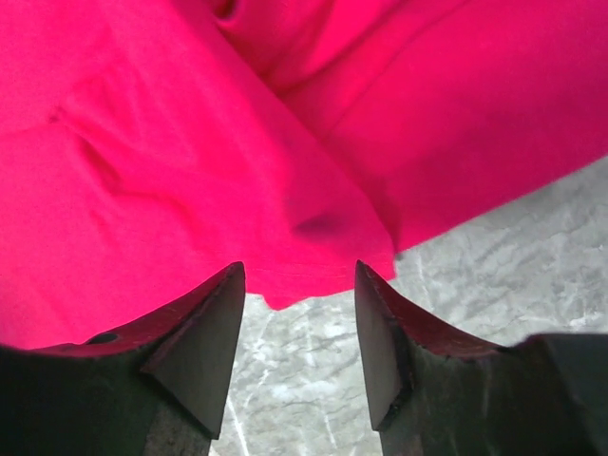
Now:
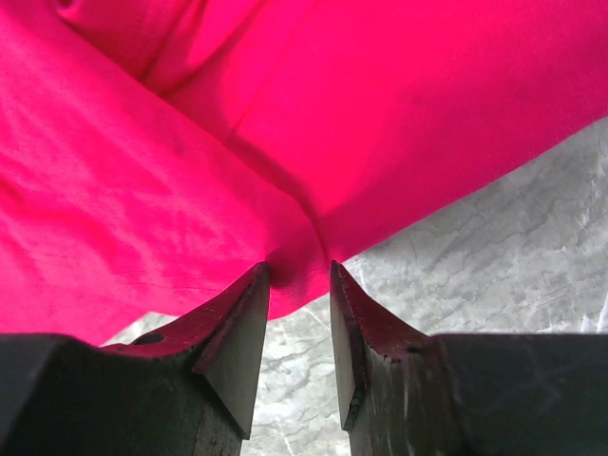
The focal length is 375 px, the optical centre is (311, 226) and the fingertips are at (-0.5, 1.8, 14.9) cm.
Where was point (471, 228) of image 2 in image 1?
[522, 225]
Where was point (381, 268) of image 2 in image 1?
[438, 257]
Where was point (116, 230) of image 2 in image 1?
[202, 212]
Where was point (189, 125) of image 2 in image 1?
[297, 124]
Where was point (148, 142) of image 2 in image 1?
[257, 136]
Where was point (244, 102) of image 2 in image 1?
[344, 108]
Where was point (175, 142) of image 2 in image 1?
[282, 137]
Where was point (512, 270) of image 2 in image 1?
[554, 264]
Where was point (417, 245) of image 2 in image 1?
[472, 238]
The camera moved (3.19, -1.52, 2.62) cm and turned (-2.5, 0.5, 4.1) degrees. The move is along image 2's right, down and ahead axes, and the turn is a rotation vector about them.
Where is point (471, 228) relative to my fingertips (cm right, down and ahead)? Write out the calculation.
In image 1: (522, 225)
Lens distortion: small
With the camera's turn undone = (522, 225) rotated by (2.5, -0.5, -4.1) degrees = (517, 194)
Disparity in x = 517 - 471 = 46 px
Pixels from centre = 517 - 311 = 206 px
Depth = (focal length * move right - pixels from centre * move ahead) / disparity = (375 * 3.19 - 206 * 2.62) / 46 = (1196.25 - 539.72) / 46 = 656.53 / 46 = 14.3 cm
Right of the camera = (x - centre x) * depth / focal length = (471 - 311) * 14.3 / 375 = 6.1 cm
Down from the camera = (y - centre y) * depth / focal length = (228 - 226) * 14.3 / 375 = 0.1 cm
From the fingertips = (right, down, depth) - fingertips = (6.1, 0.1, 14.3) - (-0.5, 1.8, 14.9) = (6.6, -1.7, -0.6) cm
If I closed now, would that point be between the fingertips? no
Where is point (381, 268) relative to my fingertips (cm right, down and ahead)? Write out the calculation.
In image 1: (438, 257)
Lens distortion: small
With the camera's turn undone = (438, 257) rotated by (2.5, -0.5, -4.1) degrees = (435, 232)
Disparity in x = 435 - 381 = 54 px
Pixels from centre = 435 - 311 = 124 px
Depth = (focal length * move right - pixels from centre * move ahead) / disparity = (375 * 3.19 - 124 * 2.62) / 54 = (1196.25 - 324.88) / 54 = 871.37 / 54 = 16.1 cm
Right of the camera = (x - centre x) * depth / focal length = (381 - 311) * 16.1 / 375 = 3.0 cm
Down from the camera = (y - centre y) * depth / focal length = (268 - 226) * 16.1 / 375 = 1.8 cm
From the fingertips = (right, down, depth) - fingertips = (3.0, 1.8, 16.1) - (-0.5, 1.8, 14.9) = (3.5, 0.0, 1.2) cm
If I closed now, would that point be between the fingertips? maybe
